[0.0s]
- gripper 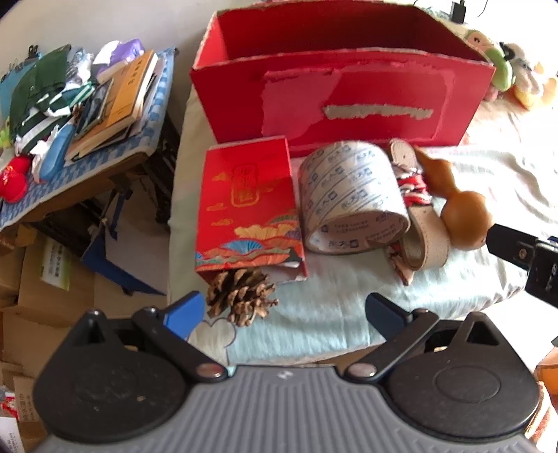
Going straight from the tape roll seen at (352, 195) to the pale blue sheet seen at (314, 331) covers 11.5 centimeters.
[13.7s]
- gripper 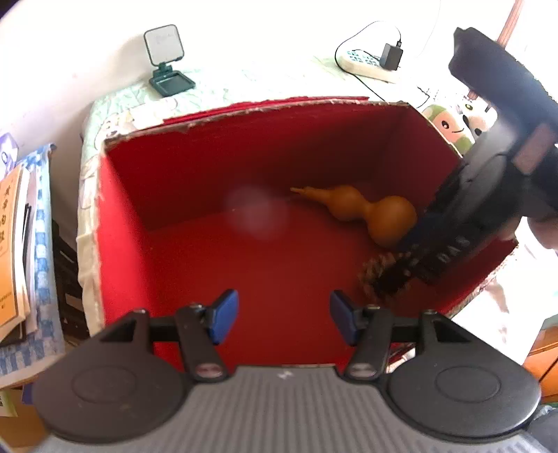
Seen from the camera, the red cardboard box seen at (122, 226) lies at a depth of 16.6 centimeters.
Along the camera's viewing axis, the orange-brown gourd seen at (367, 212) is 26.4 centimeters out.
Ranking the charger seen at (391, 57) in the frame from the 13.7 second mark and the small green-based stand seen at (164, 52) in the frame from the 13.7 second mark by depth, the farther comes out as the charger.
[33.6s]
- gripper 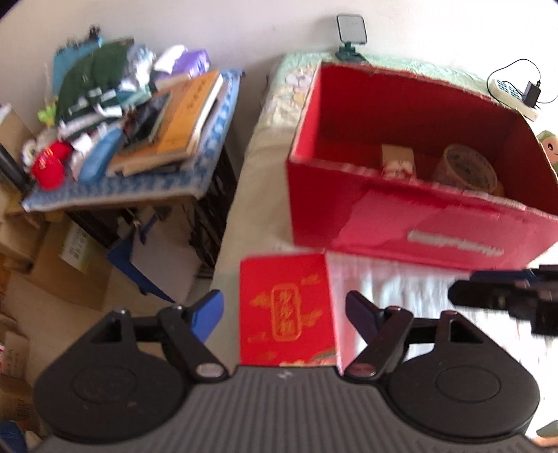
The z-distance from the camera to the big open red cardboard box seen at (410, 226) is 19.9 centimeters.
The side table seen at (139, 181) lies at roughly 37.9 centimeters from the camera.
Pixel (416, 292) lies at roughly 24.2 centimeters from the camera.
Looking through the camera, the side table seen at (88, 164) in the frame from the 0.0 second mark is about 34.4 centimeters away.
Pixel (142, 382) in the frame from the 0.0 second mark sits 4.9 centimeters from the camera.
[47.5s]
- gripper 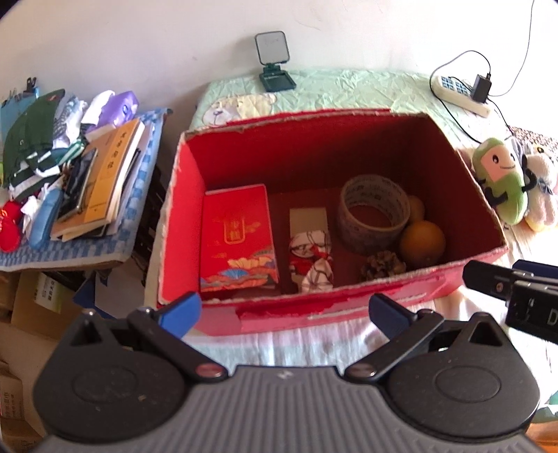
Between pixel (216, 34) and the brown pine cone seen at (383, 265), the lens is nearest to the brown pine cone seen at (383, 265).
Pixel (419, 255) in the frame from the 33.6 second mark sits 24.0 centimeters from the camera.
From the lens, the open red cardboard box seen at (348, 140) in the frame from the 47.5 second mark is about 28.4 centimeters away.
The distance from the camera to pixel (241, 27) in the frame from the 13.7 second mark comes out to 42.2 centimeters.
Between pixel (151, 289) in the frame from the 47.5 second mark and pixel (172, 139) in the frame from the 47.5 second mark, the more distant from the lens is pixel (172, 139) in the frame from the 47.5 second mark.
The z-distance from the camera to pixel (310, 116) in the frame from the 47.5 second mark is 25.2 centimeters.
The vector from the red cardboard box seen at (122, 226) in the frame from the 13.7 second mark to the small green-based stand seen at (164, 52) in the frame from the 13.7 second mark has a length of 39.1 centimeters.
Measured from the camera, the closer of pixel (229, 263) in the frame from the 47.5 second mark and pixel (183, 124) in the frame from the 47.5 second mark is pixel (229, 263) in the frame from the 47.5 second mark.
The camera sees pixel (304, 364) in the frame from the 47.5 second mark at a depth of 24.6 centimeters.
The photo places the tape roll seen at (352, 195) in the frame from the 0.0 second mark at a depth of 14.6 centimeters.
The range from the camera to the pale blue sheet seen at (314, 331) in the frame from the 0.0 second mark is 19.7 centimeters.
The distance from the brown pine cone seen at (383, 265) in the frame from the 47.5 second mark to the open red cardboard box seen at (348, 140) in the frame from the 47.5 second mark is 14.8 centimeters.
